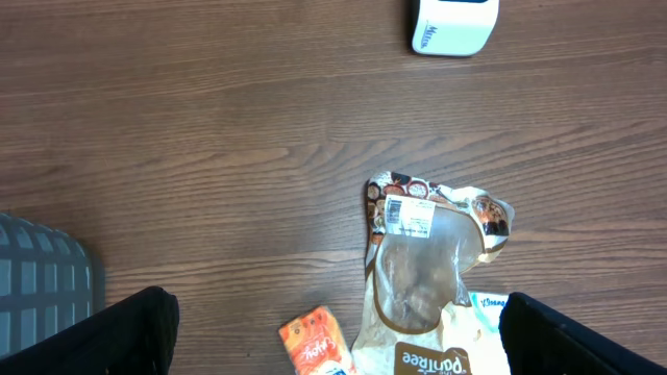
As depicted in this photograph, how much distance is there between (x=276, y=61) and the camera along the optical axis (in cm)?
42.4

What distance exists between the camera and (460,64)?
0.43 meters

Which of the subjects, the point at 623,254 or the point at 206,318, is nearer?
the point at 206,318

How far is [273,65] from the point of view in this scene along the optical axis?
1.386ft

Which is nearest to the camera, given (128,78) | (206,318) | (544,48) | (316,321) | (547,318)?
(547,318)

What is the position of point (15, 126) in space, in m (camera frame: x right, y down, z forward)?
(-0.377, -0.073, 0.395)

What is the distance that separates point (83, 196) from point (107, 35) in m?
0.21

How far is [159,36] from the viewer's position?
42.8 cm

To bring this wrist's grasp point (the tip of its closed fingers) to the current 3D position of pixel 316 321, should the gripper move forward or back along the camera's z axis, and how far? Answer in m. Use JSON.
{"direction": "forward", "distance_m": 0.231}

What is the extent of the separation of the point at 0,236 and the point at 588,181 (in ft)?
1.80

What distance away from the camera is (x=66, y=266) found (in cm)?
27.9

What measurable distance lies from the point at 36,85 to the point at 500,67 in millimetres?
577

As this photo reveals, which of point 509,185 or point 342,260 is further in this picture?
point 509,185

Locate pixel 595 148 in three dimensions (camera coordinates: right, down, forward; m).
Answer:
(0.316, -0.049, 0.407)

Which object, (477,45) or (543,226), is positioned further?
(477,45)

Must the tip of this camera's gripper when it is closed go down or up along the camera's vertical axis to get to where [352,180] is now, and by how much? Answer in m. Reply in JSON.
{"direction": "up", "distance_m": 0.043}

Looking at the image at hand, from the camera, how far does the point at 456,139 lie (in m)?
0.41

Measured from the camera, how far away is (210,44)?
42.8 centimetres

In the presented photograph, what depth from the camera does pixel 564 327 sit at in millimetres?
72

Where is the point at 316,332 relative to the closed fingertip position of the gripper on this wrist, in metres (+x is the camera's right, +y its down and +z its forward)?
(-0.017, 0.104, 0.227)

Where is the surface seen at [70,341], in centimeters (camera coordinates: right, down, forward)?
(-5.0, 2.9, 6.3)

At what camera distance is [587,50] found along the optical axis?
441 millimetres

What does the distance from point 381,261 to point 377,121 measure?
16.5 cm

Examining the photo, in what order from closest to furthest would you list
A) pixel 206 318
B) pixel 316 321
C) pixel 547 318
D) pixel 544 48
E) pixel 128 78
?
pixel 547 318
pixel 316 321
pixel 206 318
pixel 128 78
pixel 544 48

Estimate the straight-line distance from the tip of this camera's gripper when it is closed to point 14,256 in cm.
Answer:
25.1

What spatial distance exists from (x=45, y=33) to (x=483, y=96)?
558 mm

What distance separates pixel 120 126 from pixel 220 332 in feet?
0.87
